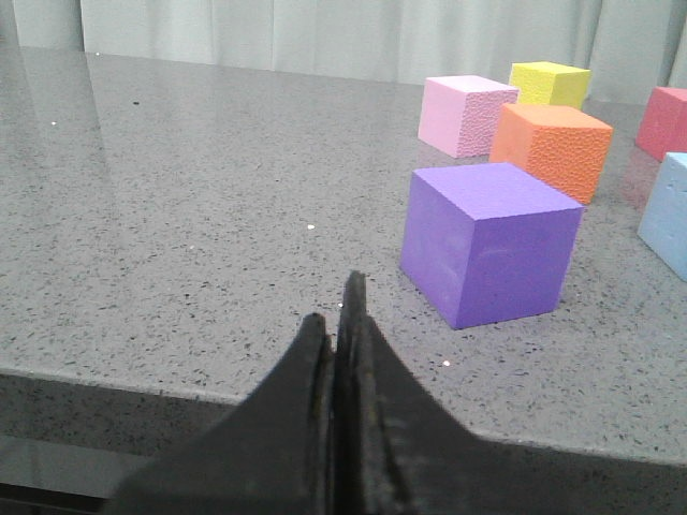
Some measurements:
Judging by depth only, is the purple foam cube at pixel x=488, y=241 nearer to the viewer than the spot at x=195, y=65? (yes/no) yes
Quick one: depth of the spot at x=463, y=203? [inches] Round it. about 9 inches
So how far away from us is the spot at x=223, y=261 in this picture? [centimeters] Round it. about 29 centimeters
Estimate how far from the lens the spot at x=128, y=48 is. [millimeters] about 798 millimeters
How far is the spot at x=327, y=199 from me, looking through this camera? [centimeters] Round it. about 38 centimeters
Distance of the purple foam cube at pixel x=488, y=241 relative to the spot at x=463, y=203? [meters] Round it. about 0.02 meters
